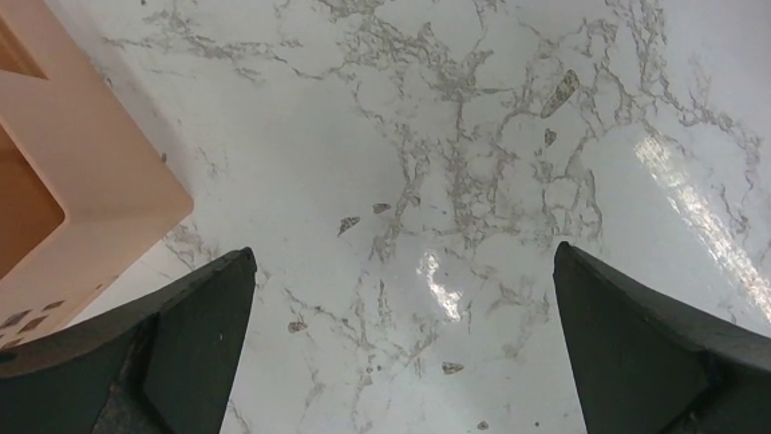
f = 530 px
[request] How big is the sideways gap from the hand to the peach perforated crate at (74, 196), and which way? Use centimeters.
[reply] Looks like 13cm left.
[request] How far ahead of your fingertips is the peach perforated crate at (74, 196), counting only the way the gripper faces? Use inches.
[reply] Around 2in forward.
